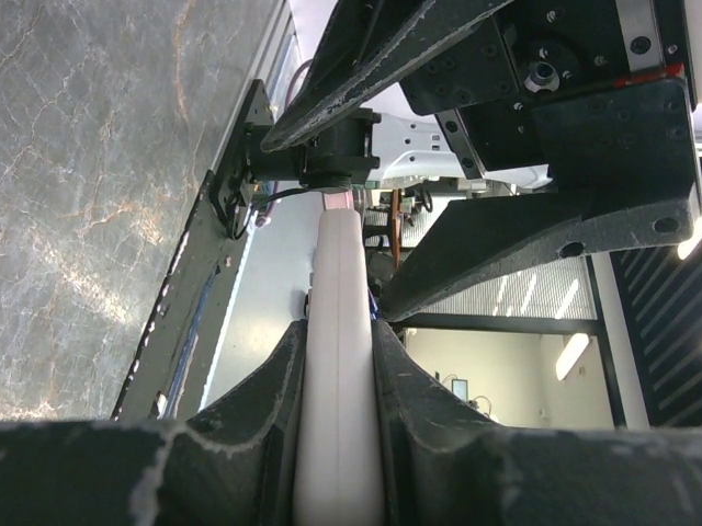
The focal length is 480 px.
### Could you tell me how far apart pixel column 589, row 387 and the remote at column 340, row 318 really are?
466.3 cm.

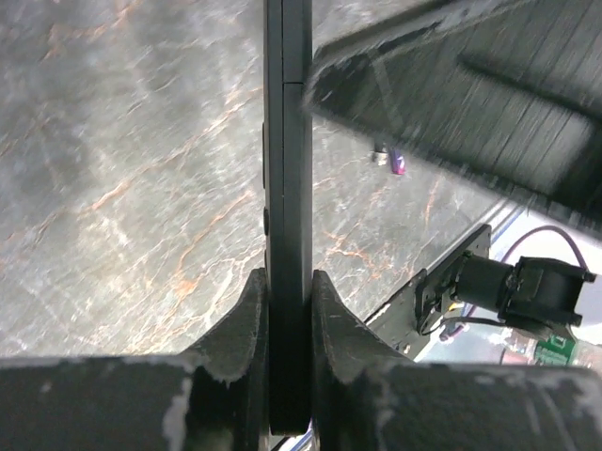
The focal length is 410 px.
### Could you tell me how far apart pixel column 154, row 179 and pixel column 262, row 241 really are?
8.9 cm.

